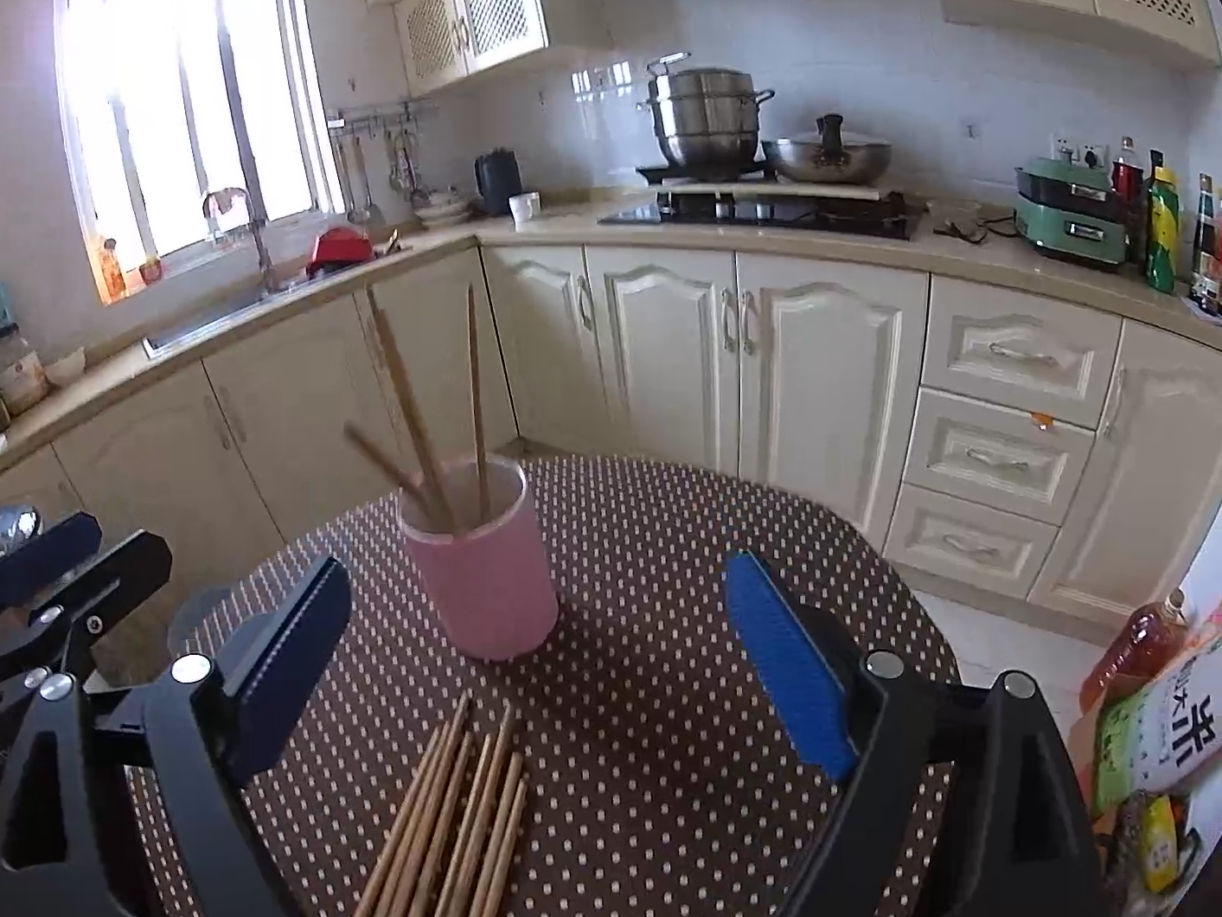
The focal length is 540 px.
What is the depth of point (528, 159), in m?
2.009
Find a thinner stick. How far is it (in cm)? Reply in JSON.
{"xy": [407, 803], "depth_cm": 23.3}
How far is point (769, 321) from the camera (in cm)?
102.6
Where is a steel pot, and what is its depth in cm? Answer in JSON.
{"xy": [830, 158], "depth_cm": 89.4}
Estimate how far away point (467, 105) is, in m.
2.007
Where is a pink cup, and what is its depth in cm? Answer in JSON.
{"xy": [489, 588], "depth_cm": 29.8}
